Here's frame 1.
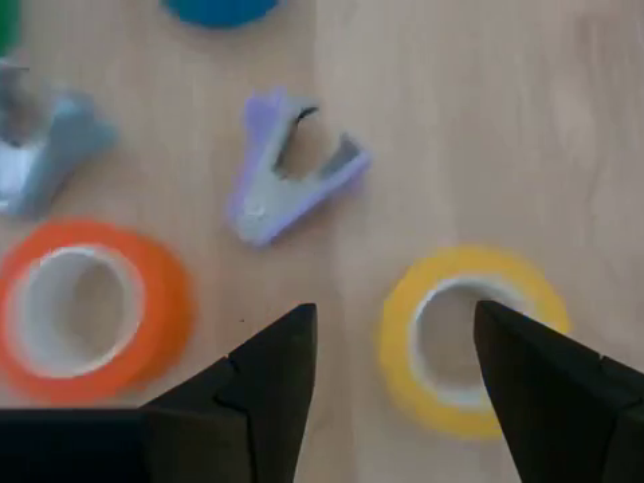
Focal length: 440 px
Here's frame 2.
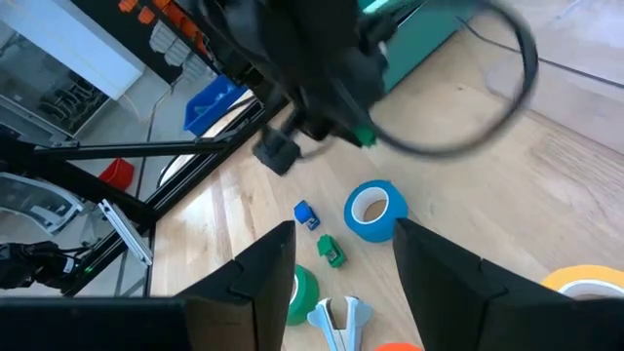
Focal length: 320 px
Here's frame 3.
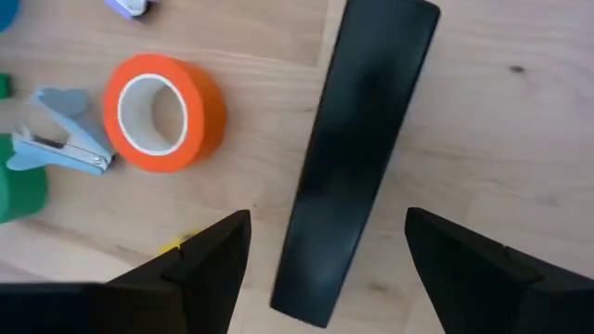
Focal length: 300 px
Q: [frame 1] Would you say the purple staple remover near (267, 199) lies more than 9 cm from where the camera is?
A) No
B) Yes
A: B
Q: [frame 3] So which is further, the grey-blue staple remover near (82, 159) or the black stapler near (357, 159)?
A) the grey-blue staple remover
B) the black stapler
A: A
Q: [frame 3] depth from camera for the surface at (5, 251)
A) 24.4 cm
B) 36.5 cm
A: A
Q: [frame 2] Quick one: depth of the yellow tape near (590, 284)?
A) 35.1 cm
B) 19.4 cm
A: B
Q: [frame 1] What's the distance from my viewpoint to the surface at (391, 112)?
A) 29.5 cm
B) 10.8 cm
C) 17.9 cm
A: C
